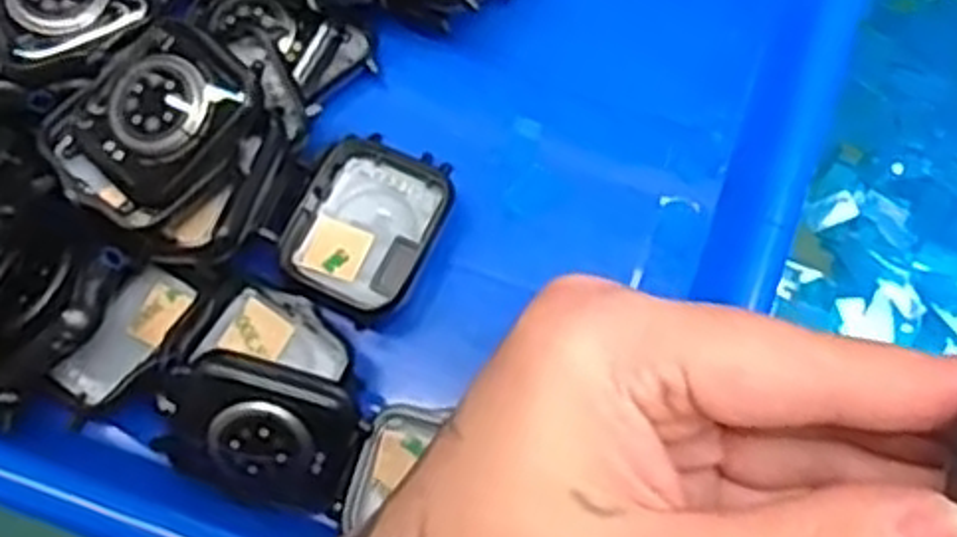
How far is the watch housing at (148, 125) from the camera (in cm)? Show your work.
Edges: (225, 49), (72, 203)
Real size ≈ 5.4 cm
Size in the image = √((225 − 72)² + (203 − 49)²) = 217 px
Focal length ≈ 1100 px
Distance = focal length × real size / size in the image = 1100 × 5.4 / 217 = 27.4 cm
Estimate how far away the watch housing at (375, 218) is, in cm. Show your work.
Edges: (399, 151), (323, 304)
Real size ≈ 4.6 cm
Size in the image = √((399 − 323)² + (304 − 151)²) = 171 px
Distance = focal length × real size / size in the image = 1100 × 4.6 / 171 = 29.6 cm
